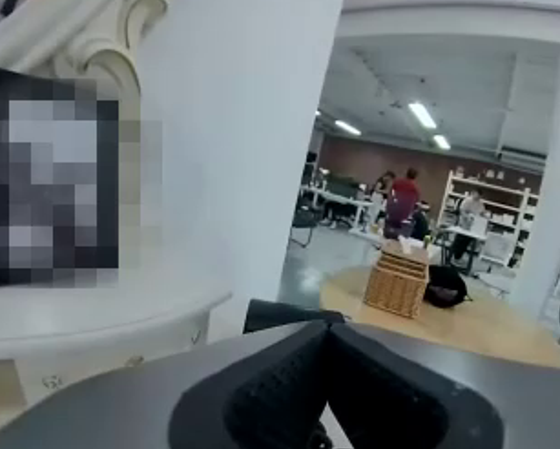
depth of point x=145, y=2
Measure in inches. 8.3
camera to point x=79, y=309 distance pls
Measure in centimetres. 18.3
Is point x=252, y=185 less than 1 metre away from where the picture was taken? Yes
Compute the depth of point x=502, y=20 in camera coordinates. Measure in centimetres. 136.2
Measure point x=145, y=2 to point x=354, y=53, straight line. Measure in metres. 3.444
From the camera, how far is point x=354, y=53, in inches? 114.4
